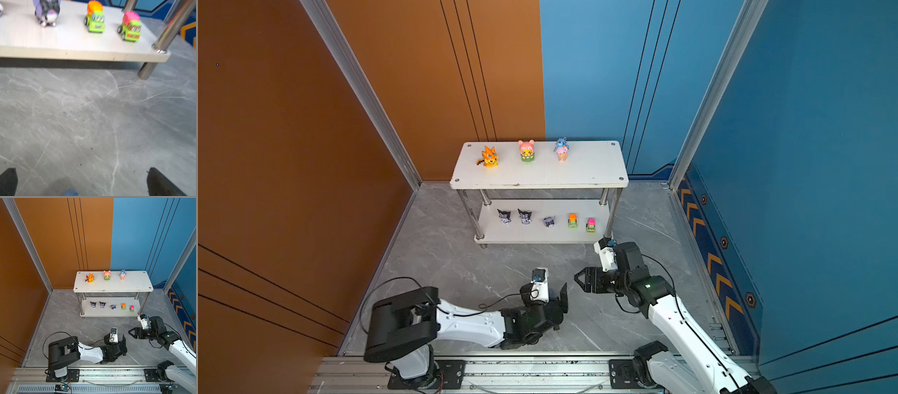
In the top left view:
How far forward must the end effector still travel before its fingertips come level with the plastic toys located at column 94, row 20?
around 0.207m
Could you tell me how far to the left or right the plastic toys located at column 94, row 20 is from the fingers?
0.021m right
